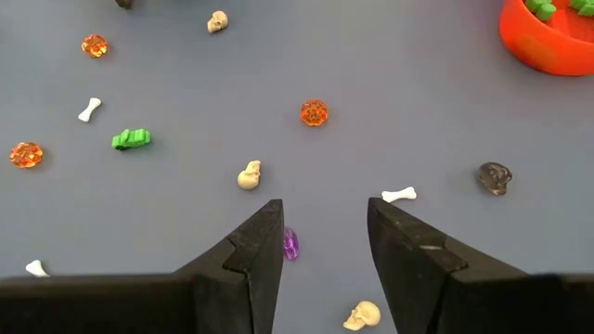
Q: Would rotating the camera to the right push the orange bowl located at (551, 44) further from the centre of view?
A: no
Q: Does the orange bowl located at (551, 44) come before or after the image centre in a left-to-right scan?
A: after
